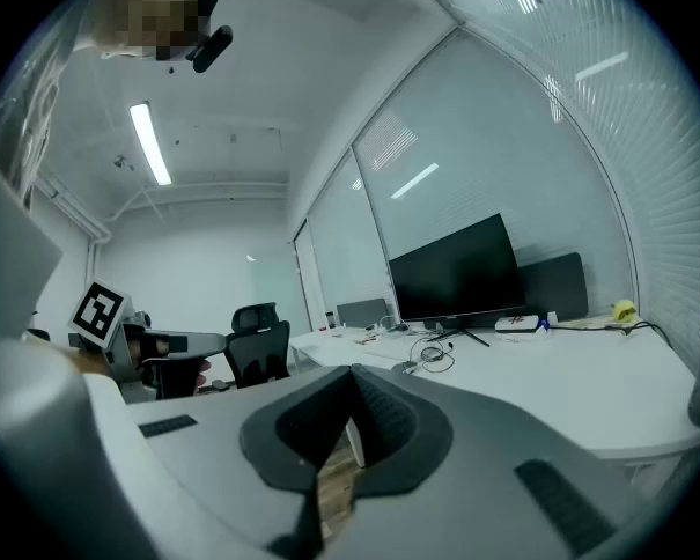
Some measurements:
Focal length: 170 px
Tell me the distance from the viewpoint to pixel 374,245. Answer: 4.4 feet
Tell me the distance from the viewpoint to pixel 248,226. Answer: 9.9 feet
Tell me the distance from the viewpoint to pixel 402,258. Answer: 3.0 feet
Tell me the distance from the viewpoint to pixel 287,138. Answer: 7.5 feet
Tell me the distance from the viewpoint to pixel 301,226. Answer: 8.9 feet
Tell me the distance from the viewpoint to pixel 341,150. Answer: 4.8 feet
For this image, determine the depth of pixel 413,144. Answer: 2.9 feet
